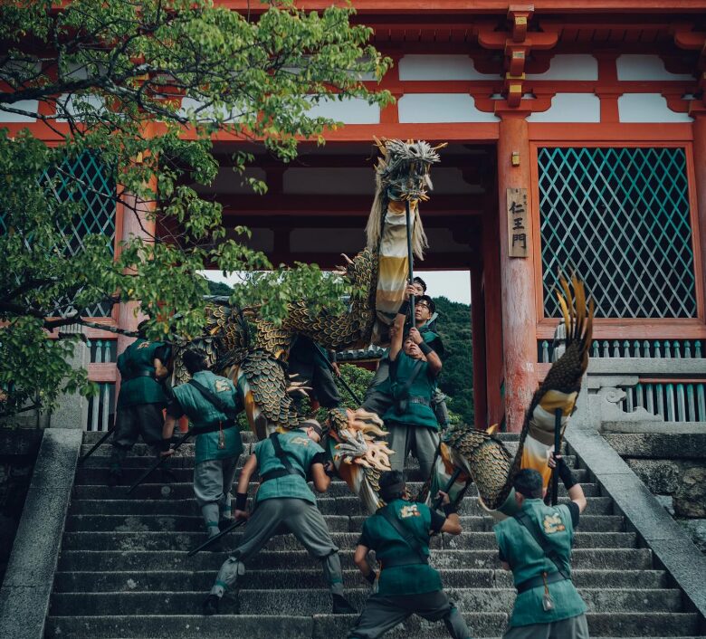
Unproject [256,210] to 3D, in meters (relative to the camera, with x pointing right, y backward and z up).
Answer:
(-1.36, -17.27, 1.54)

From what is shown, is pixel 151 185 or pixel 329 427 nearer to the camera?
pixel 329 427

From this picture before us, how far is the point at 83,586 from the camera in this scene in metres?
9.31

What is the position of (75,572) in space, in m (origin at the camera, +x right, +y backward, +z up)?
(-2.13, -9.39, -1.94)

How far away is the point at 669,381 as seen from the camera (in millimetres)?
12844

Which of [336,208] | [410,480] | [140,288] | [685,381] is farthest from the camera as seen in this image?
[336,208]

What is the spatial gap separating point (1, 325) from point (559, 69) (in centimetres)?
719

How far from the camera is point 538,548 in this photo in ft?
24.4

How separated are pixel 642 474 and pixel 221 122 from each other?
209 inches

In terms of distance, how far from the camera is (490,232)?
17.0 m

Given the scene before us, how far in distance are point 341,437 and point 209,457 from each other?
1.13 m

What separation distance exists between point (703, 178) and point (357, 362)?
14.9 feet

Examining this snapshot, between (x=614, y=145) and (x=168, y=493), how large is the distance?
708 centimetres

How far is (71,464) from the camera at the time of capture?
35.5 ft

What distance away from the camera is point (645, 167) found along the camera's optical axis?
14531mm

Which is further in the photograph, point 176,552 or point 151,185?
point 151,185

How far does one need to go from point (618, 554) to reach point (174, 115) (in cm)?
493

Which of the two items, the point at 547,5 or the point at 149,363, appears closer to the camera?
the point at 149,363

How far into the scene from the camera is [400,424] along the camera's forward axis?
33.1 feet

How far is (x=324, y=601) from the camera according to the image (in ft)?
29.6

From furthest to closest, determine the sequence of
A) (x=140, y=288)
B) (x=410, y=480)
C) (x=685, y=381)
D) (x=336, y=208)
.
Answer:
(x=336, y=208) > (x=685, y=381) > (x=410, y=480) > (x=140, y=288)

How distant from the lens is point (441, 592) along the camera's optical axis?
26.6 feet

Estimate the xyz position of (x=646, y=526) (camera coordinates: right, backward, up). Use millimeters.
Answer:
(2385, -9953, -1680)
